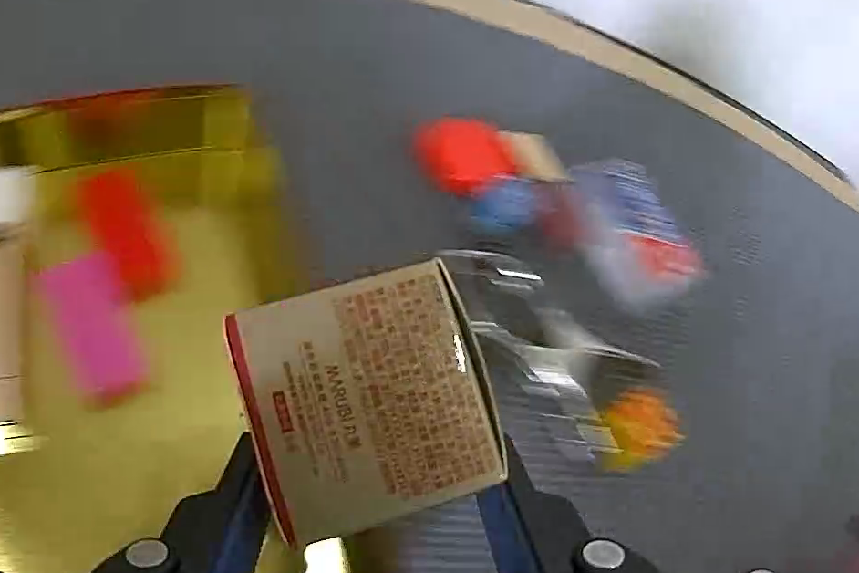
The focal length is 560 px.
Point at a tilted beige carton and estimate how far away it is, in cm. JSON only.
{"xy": [368, 401], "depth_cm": 9.4}
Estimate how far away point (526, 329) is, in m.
0.287
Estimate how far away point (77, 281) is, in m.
0.231
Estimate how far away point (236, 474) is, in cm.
10.2
